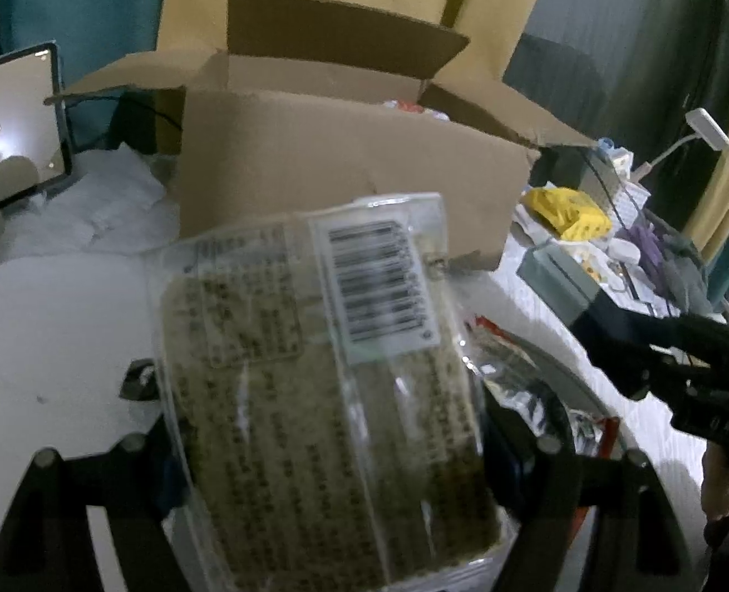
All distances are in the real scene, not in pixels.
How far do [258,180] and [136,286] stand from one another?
0.109m

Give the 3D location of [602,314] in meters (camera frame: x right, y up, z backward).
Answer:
(0.137, -0.012, -0.161)

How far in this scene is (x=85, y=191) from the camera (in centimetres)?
23.7

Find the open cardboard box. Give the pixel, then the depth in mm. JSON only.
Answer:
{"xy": [341, 171], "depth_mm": 197}

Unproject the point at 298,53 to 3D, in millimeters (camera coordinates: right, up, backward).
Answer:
(-69, 272, -308)

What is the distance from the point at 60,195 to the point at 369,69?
0.377 metres

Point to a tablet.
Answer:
(12,127)

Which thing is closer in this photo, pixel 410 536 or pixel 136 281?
pixel 410 536

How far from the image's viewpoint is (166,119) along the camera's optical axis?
1.029 feet

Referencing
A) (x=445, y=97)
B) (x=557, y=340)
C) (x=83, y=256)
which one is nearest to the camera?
(x=83, y=256)

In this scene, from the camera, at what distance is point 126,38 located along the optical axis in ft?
0.750

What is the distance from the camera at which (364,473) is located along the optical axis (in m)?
0.079

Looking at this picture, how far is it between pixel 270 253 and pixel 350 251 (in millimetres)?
22

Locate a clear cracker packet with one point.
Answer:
[324,400]

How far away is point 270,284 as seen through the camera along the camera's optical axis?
3.48 inches

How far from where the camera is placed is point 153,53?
0.790 ft

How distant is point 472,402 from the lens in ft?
0.288

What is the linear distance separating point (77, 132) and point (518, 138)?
491mm

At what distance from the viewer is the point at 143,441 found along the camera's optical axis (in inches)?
2.86

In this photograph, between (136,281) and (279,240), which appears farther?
(136,281)
